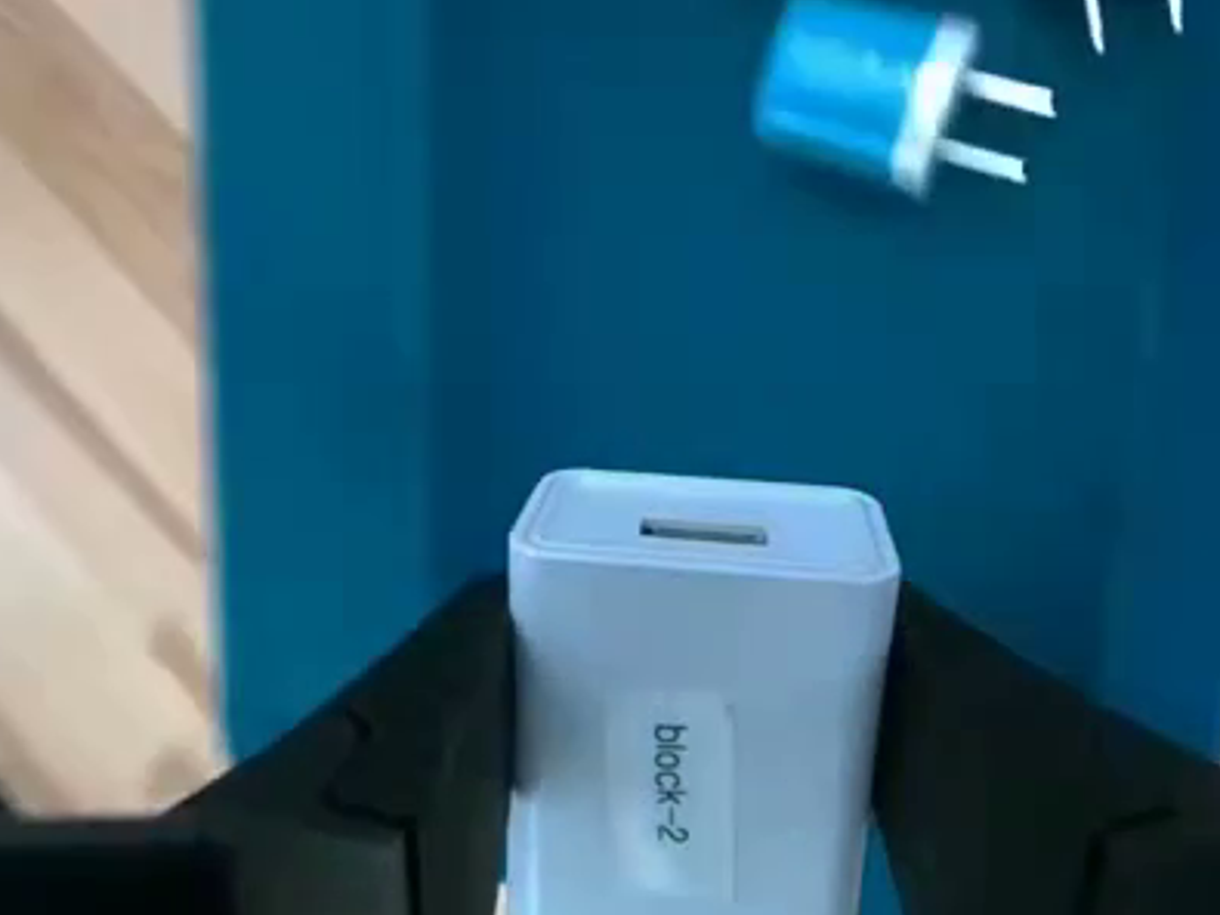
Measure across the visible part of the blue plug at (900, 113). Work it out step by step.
True size ~ 2.9 cm
Edges: (879, 180), (933, 16)
Size in the image = sqrt((933 - 879)**2 + (180 - 16)**2) = 173 px
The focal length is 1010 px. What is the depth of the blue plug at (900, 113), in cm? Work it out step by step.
Depth = focal length * true size / size in the image = 1010 * 2.9 / 173 = 16.9 cm
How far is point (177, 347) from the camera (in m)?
0.294
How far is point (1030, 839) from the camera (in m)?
0.068
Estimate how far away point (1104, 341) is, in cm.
19.8
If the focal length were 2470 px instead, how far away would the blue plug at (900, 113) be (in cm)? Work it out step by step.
Depth = focal length * true size / size in the image = 2470 * 2.9 / 173 = 41.4 cm
